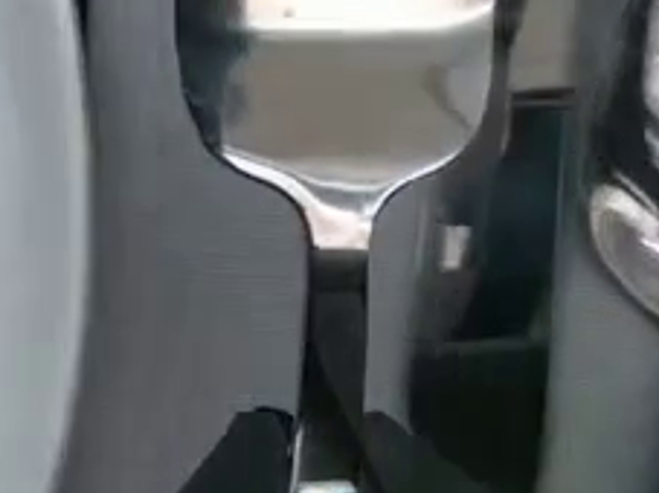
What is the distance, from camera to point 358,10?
122 mm

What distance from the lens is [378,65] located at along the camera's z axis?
0.123m

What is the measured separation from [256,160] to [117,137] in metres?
0.019

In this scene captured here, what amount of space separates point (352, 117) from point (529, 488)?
56 mm

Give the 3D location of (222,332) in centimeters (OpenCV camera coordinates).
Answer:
(-1.5, 1.2, 12.7)

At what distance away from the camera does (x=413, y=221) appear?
125 millimetres

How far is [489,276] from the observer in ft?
0.418

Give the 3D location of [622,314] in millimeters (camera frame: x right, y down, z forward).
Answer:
(39, 9, 129)

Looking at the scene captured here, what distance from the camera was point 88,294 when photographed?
4.99 inches

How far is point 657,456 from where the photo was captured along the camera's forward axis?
132mm

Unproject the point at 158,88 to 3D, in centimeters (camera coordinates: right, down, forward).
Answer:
(-2.3, -2.1, 12.3)

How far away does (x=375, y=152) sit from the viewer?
124 mm

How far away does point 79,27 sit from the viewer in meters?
0.123

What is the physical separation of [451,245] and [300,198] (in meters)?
0.021

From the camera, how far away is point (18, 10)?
127 mm

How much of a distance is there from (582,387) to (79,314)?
2.71 inches

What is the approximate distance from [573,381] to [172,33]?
0.071m
